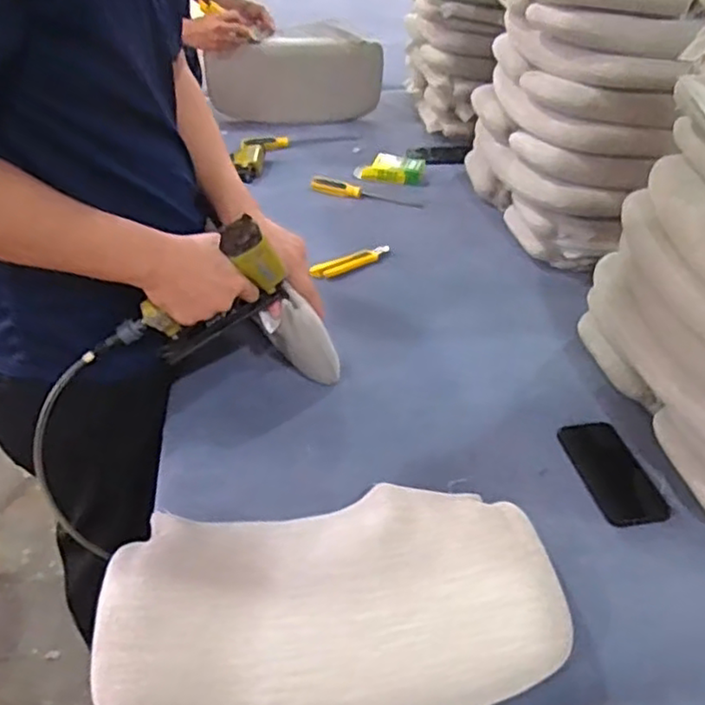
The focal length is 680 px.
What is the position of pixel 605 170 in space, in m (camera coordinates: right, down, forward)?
(0.417, -0.300, 1.114)

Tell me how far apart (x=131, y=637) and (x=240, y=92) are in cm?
142.5

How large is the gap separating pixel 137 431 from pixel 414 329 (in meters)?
0.46

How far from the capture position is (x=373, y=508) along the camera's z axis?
74.1 centimetres

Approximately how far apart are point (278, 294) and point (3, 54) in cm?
40.4

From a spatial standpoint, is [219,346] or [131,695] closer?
[131,695]

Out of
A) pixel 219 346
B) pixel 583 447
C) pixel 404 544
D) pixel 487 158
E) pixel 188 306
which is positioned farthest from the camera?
pixel 487 158

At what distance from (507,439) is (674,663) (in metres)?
0.32

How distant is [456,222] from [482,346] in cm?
41.8

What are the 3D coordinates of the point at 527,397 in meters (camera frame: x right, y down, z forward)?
(0.251, 0.064, 0.974)

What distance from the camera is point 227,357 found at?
1.02 metres

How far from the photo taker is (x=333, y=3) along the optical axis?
2335 mm

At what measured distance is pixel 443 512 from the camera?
0.73m

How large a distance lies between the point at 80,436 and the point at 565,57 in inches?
38.69

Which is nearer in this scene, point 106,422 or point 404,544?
point 404,544

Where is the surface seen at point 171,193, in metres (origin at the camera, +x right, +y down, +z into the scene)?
(-0.219, -0.192, 0.818)

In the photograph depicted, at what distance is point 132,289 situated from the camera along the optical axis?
2.555 ft

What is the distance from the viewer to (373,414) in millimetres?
959

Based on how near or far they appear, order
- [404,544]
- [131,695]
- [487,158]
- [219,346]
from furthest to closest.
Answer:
[487,158], [219,346], [404,544], [131,695]

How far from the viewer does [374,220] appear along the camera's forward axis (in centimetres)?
139.6

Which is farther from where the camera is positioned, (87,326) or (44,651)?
(44,651)

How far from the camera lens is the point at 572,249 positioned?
121.1cm

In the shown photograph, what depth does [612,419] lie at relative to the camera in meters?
0.93
